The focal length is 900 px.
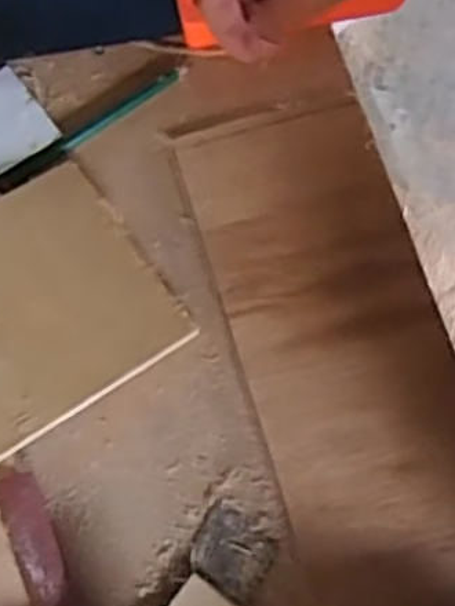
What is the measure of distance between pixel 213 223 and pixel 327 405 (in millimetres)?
112

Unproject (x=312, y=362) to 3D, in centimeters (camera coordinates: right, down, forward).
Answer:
(4.2, 3.0, 44.0)

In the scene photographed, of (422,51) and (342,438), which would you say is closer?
(342,438)

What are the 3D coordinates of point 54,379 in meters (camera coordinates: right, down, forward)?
(-0.082, 0.036, 0.425)

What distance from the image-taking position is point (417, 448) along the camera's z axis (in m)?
0.428

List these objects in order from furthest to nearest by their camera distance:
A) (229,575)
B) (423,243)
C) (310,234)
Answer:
(423,243) → (310,234) → (229,575)

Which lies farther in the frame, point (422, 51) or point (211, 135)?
point (422, 51)

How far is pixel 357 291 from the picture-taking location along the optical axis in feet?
1.474

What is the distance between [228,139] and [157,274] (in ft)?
0.276

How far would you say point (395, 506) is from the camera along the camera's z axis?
0.418 meters

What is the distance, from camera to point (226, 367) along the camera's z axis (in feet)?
1.459

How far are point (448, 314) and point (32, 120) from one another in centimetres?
87.2

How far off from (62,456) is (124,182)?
0.480ft

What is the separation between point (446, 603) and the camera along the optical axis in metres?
0.400

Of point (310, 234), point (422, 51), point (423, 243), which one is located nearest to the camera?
point (310, 234)

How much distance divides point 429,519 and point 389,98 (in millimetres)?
1025

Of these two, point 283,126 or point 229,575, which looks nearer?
point 229,575

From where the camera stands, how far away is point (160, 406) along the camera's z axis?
17.35 inches

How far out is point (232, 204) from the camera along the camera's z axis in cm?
47.0

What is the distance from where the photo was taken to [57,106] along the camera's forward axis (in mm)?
492

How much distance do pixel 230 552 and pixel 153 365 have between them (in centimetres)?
9.8

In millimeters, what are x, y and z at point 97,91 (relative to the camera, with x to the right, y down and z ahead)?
(-71, -115, 495)

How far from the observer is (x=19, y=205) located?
0.458 metres
